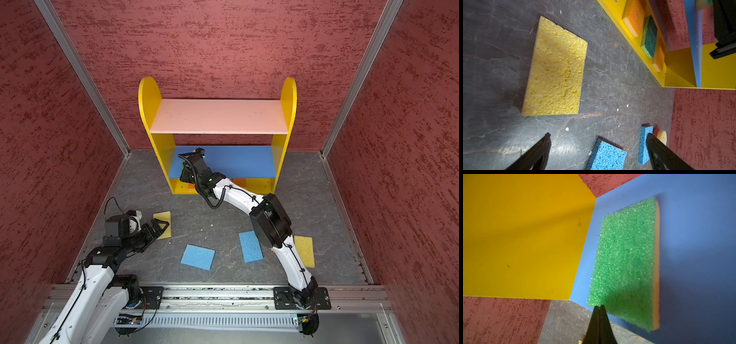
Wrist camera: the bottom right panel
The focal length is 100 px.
Can you estimate how wide the green sponge at <625, 262> actually is (m)?
0.07
The green sponge at <625, 262> length (m)?
0.12
